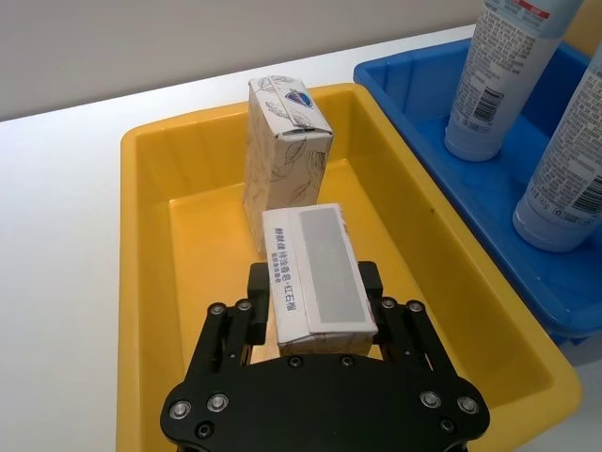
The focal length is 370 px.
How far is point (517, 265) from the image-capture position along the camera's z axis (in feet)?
0.581

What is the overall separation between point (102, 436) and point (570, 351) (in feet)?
0.902

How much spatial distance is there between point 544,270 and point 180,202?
0.273m

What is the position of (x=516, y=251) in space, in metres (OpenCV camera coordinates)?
(0.107, 0.012, 0.181)

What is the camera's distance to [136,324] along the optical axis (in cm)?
16.8

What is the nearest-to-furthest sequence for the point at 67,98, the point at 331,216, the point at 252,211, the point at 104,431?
the point at 331,216 → the point at 104,431 → the point at 252,211 → the point at 67,98

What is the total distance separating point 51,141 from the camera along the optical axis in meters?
0.353

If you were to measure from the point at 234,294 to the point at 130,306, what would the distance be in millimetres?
84

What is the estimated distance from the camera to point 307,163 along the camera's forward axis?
0.672ft

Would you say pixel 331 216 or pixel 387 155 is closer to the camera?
pixel 331 216

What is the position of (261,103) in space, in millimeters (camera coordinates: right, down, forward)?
(-22, -69, 205)

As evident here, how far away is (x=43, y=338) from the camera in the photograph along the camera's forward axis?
23.7cm

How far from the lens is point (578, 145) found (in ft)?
0.684

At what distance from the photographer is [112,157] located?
340 millimetres

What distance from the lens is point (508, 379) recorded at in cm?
17.3

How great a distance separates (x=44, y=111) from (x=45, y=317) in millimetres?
237

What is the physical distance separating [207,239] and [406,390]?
20.2 centimetres

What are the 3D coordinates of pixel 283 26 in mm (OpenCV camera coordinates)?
(-18, -215, 395)

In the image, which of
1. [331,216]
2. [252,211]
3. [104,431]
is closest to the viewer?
[331,216]

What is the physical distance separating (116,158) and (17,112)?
125 mm

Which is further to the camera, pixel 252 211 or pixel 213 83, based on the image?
pixel 213 83

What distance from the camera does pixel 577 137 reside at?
208mm

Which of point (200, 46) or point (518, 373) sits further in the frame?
point (200, 46)
